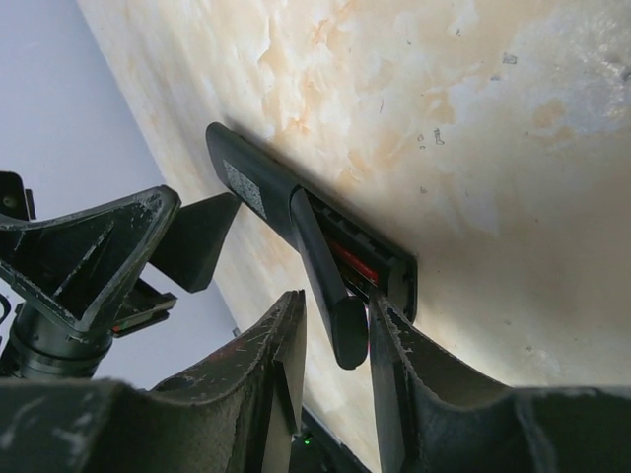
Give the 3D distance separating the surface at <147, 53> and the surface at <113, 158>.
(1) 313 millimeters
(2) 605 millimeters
1
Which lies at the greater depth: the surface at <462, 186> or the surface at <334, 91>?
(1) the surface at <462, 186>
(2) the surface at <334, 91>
2
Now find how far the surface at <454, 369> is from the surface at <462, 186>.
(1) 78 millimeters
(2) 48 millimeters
2
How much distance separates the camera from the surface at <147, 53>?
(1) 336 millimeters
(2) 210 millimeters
1
